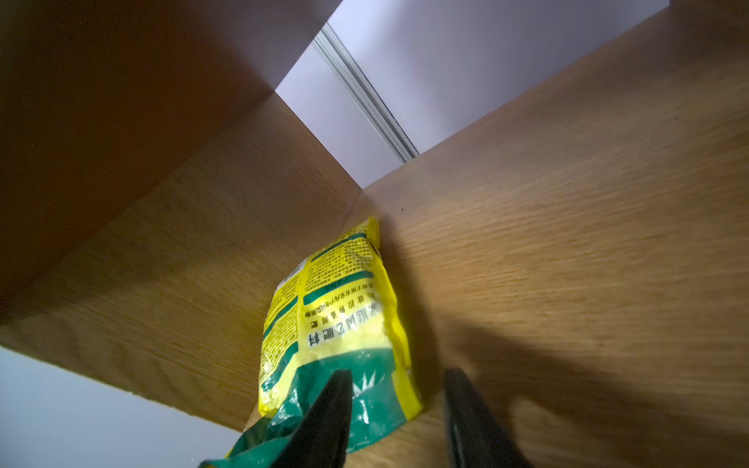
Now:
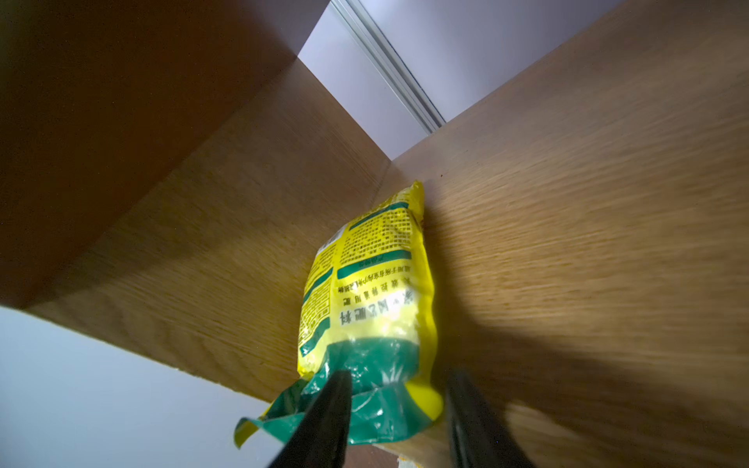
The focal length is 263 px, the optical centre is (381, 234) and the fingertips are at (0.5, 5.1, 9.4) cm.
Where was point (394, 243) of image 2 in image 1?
[357, 266]
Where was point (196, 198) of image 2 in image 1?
[163, 223]
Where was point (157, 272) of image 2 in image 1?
[117, 296]
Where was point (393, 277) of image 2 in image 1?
[359, 294]
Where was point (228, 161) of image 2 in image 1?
[198, 188]
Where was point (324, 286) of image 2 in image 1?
[289, 314]
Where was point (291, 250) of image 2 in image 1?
[257, 274]
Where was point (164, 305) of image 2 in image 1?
[122, 328]
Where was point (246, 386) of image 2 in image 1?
[201, 409]
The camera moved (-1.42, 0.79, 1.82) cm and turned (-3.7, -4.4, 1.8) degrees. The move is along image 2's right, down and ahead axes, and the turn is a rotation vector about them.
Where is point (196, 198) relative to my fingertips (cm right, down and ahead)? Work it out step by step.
Match in image 1: (163, 223)
Lens distortion: small, but non-square pixels can throw off triangulation
Depth by eye: about 17.8 cm
Right of the camera: about -12.7 cm
Down from the camera: about -2.3 cm
Offset = (right, down, depth) - fingertips = (-12.7, -2.3, 17.8) - (0.5, 5.1, 9.4) = (-13.2, -7.4, 8.4) cm
Would closing now pinch that exact spot? no
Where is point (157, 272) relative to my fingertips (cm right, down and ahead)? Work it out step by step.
Match in image 1: (117, 296)
Lens distortion: small, but non-square pixels can throw off triangulation
Depth by eye: about 15.4 cm
Right of the camera: about -13.2 cm
Down from the camera: about 2.1 cm
Offset = (right, down, depth) - fingertips = (-13.2, 2.1, 15.4) - (0.5, 5.1, 9.4) = (-13.7, -3.0, 6.0) cm
Would closing now pinch that exact spot? no
